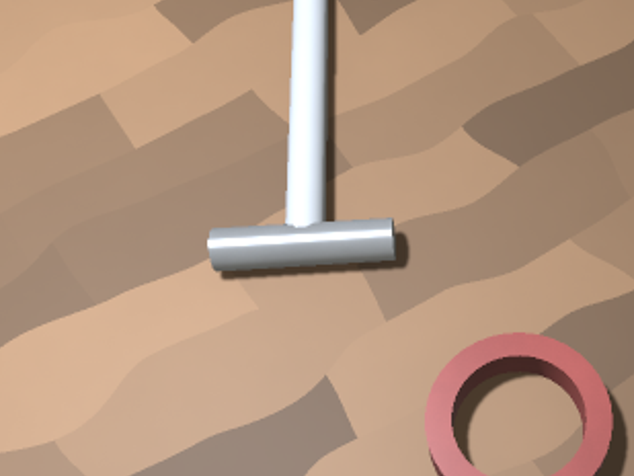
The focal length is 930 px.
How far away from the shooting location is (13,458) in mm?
576

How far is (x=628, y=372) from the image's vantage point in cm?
53.4

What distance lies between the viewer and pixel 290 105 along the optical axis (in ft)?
2.15

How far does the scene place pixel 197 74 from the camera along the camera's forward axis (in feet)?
2.32

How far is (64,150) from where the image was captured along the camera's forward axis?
68.8cm

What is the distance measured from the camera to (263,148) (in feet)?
2.18
